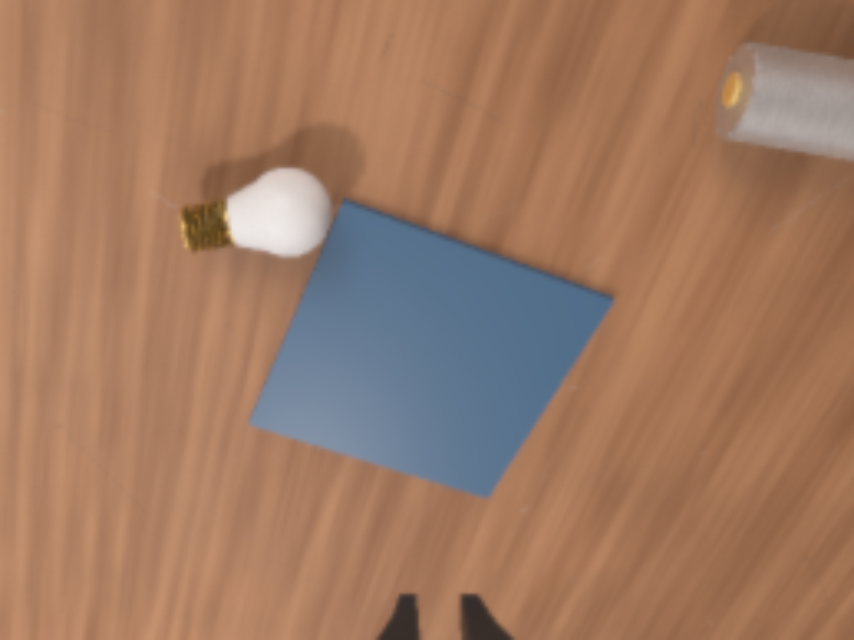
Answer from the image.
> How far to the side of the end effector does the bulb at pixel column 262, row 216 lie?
Roughly 3.7 centimetres to the left.
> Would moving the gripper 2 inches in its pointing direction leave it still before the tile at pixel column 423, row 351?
yes
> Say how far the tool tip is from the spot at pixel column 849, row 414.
Approximately 17.6 centimetres.
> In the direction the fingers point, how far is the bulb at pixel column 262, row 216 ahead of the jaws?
8.8 centimetres or so.
